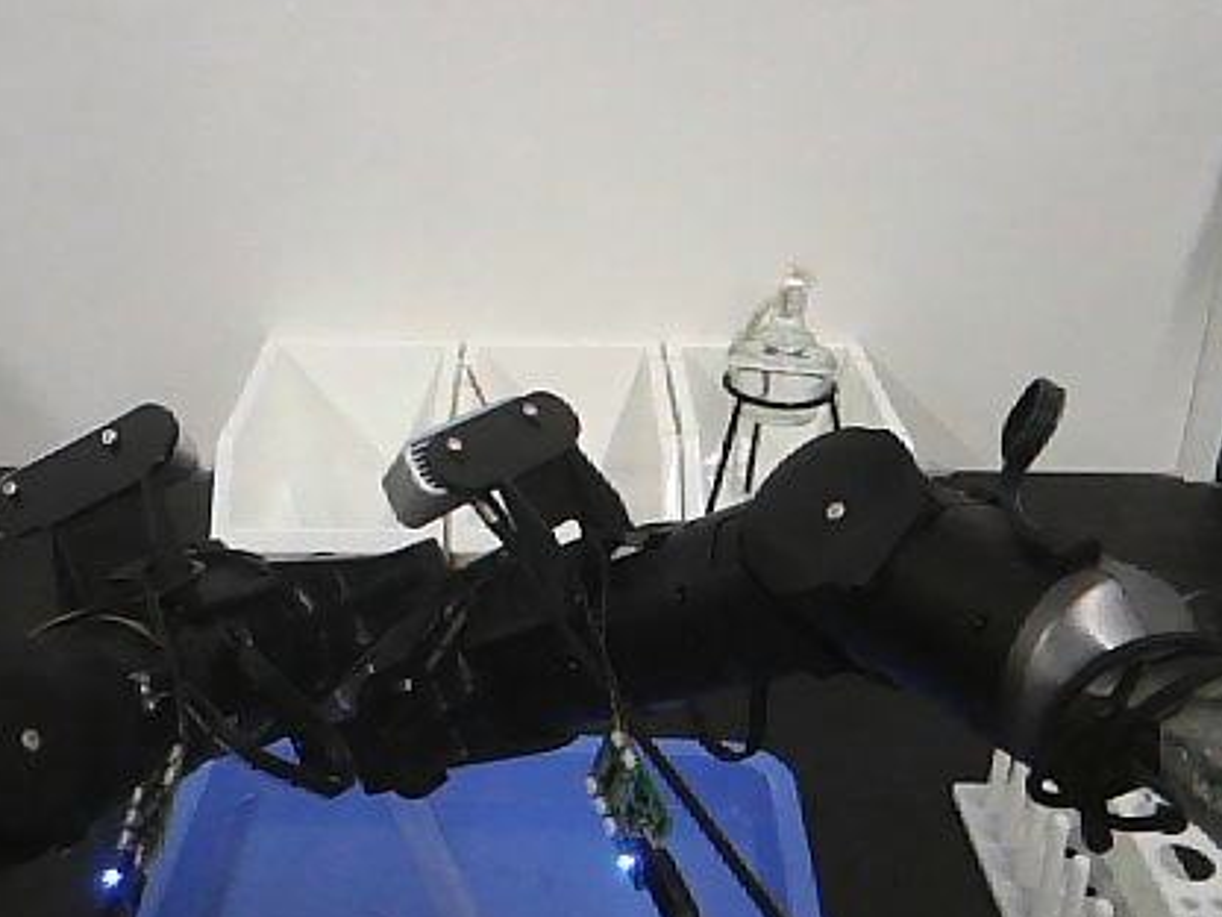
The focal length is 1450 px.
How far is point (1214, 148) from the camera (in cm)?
107.7
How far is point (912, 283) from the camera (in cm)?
111.1
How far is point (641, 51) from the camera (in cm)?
104.7
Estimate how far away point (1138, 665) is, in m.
0.33
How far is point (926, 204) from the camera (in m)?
1.09
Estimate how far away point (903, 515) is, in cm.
39.5
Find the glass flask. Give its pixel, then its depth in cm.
(785, 362), 101.4 cm
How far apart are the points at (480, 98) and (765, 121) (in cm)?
21.1
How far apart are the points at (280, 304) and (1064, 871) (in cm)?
70.7
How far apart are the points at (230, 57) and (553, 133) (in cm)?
24.2
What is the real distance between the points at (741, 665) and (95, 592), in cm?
21.5
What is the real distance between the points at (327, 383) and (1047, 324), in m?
0.57
